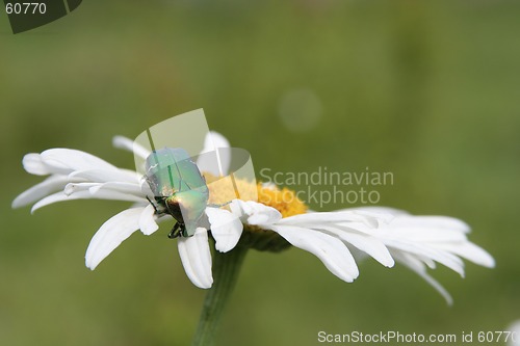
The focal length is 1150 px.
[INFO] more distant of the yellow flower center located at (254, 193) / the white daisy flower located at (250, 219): The yellow flower center
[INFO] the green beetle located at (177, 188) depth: 171 millimetres
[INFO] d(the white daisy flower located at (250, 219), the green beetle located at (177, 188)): 12 millimetres
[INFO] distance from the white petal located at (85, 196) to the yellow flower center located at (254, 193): 34 millimetres
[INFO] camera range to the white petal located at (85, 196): 181 millimetres
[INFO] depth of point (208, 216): 172 millimetres
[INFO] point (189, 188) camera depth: 174 millimetres
